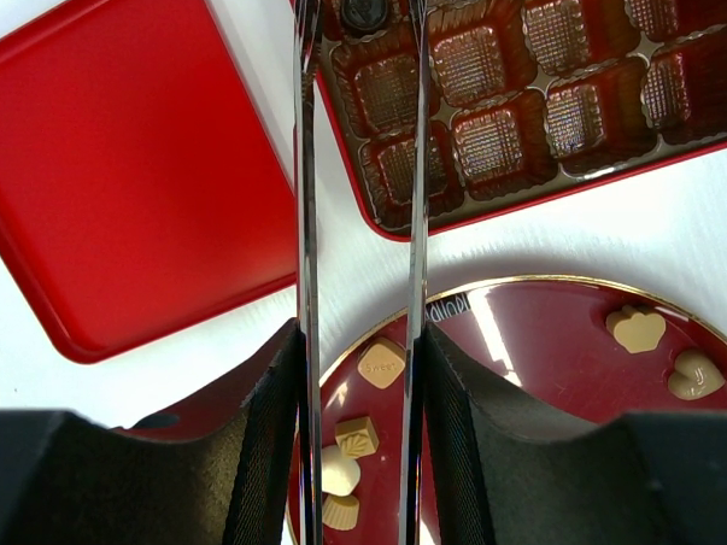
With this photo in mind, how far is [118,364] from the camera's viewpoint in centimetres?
31.8

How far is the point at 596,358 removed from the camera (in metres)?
0.277

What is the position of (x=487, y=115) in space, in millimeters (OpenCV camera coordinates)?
(65, -83, 247)

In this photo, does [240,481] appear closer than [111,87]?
Yes

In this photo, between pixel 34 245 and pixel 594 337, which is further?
pixel 34 245

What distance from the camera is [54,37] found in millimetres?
267

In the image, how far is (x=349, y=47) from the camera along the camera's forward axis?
0.723ft

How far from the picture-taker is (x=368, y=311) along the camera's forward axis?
28.9 centimetres

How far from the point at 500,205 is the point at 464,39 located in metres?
0.094

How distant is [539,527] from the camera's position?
52 mm

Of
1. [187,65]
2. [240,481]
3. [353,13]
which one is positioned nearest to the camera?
[240,481]

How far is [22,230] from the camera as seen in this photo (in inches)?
11.81

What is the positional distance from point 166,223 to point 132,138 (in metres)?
0.053

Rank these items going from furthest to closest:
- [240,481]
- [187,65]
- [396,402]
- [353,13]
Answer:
[396,402], [187,65], [353,13], [240,481]

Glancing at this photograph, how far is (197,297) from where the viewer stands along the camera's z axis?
0.977ft

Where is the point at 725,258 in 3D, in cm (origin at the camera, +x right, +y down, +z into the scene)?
(20.2, -0.8, 25.8)

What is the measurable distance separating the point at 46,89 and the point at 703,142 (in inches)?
13.45

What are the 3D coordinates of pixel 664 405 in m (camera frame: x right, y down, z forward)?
(0.182, 0.081, 0.280)

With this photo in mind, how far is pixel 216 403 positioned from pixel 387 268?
20.2 centimetres

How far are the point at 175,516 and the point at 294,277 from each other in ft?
0.776

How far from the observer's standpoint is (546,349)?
28.0 centimetres

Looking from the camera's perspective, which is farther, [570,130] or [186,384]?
[186,384]

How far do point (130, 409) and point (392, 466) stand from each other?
0.601 feet
